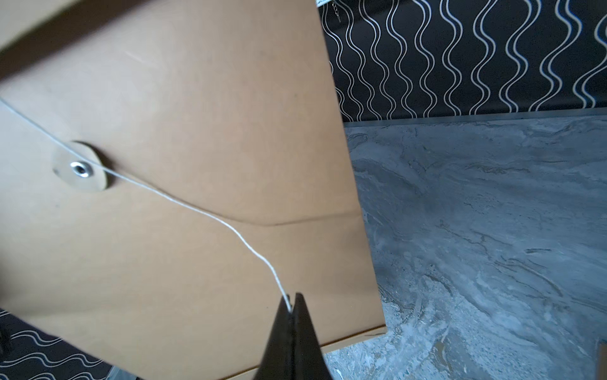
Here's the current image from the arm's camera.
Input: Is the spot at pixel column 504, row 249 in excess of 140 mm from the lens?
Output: Yes.
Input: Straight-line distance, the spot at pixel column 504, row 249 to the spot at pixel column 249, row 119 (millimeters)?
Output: Approximately 381 mm.
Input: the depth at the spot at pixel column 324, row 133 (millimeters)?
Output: Approximately 98 mm.
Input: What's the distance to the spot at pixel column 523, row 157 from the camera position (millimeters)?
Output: Approximately 333 mm.
